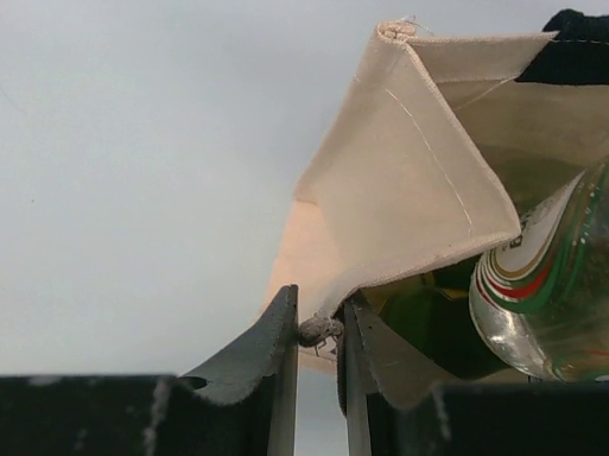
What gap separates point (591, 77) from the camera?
0.166 meters

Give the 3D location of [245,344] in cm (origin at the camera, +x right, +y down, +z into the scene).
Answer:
(-1.2, 2.5, 9.7)

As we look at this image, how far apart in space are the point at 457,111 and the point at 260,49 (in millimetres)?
264

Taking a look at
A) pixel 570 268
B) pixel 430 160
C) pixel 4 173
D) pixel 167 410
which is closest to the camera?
pixel 167 410

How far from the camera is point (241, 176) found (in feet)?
1.248

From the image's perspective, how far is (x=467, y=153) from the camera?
0.142 metres

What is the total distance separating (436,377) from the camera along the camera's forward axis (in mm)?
78

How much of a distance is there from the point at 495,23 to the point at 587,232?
39.2cm

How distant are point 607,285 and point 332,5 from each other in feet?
1.224

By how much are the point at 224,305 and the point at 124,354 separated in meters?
0.080

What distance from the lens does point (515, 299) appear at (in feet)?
0.507

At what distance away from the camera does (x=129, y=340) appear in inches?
13.53

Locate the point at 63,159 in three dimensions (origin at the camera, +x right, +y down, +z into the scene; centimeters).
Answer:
(-18.4, -5.2, 36.2)

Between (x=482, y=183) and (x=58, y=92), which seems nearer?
(x=482, y=183)

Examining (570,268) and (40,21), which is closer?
(570,268)

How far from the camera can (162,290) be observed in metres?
0.354

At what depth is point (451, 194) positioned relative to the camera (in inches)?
6.07

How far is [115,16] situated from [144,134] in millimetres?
105

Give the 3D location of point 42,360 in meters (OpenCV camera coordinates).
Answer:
(-0.186, 0.094, 0.332)

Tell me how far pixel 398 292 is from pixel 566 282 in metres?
0.211

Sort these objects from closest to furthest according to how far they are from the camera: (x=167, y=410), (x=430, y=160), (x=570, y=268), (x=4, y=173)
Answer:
1. (x=167, y=410)
2. (x=570, y=268)
3. (x=430, y=160)
4. (x=4, y=173)

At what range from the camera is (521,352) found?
16.0cm

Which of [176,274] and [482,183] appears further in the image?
[176,274]
